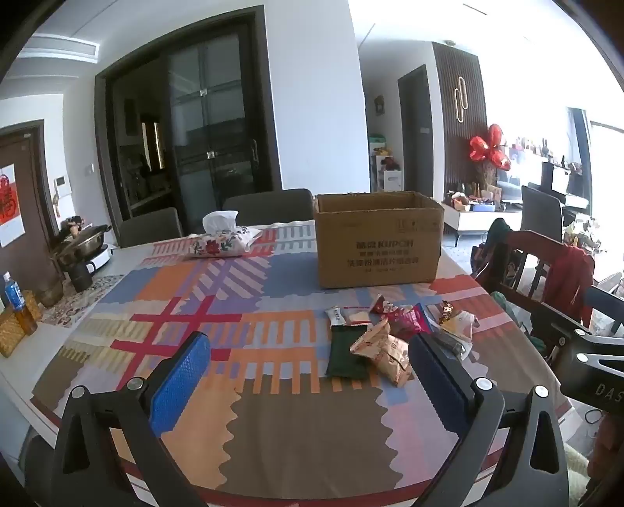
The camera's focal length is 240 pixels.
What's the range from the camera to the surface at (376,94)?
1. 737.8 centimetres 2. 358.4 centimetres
2
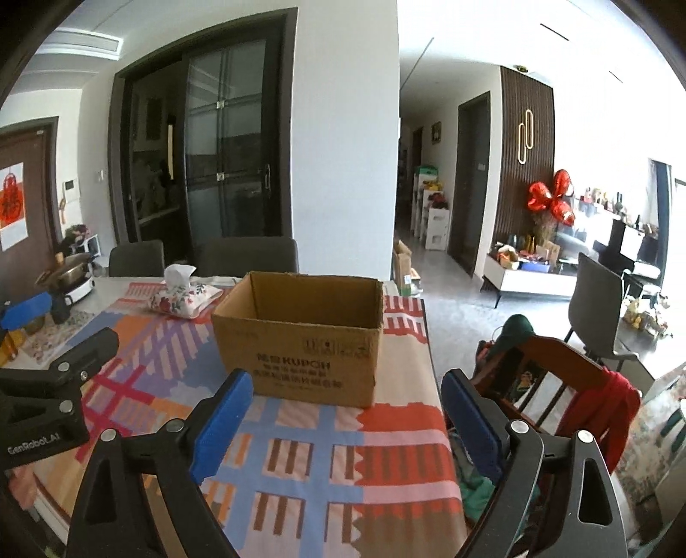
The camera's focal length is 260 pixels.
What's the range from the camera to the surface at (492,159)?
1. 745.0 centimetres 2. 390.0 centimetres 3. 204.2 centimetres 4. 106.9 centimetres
3
